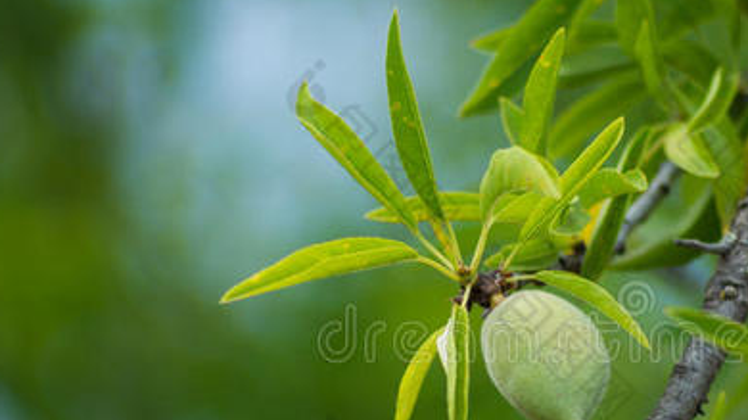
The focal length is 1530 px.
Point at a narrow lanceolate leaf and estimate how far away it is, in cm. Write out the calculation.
Position in the image: (409, 125)
Endpoints: (394, 12), (438, 221)
Span in the image = √((438 - 394)² + (221 - 12)²) = 214 px
Real span ≈ 4.1 cm
Distance from the camera = focal length × real span / span in the image = 1530 × 4.1 / 214 = 29.3 cm
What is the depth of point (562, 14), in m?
0.374
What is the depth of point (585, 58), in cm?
40.6
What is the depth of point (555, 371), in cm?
29.4
